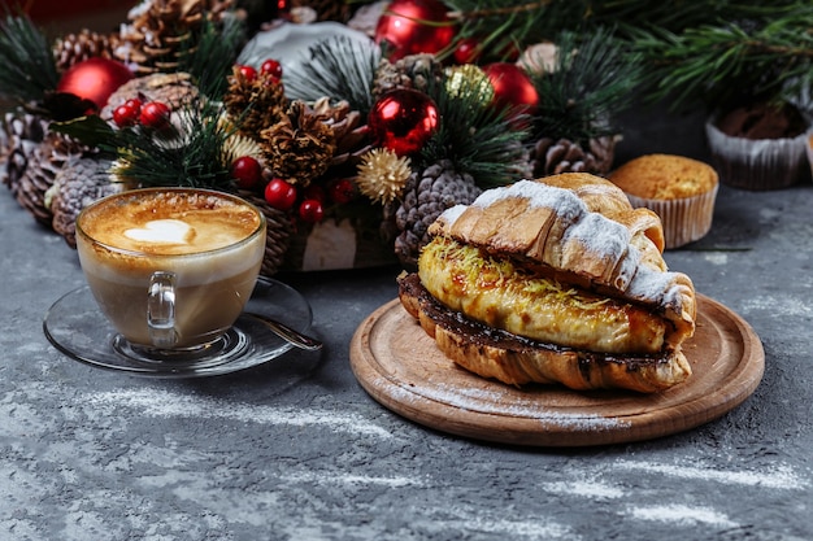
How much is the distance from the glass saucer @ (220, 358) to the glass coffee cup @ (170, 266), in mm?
61
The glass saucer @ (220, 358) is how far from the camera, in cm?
89.5
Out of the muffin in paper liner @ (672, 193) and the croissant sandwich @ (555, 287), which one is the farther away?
muffin in paper liner
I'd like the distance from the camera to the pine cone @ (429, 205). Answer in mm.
988
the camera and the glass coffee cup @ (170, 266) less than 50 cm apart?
no
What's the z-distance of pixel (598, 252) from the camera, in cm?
84.0
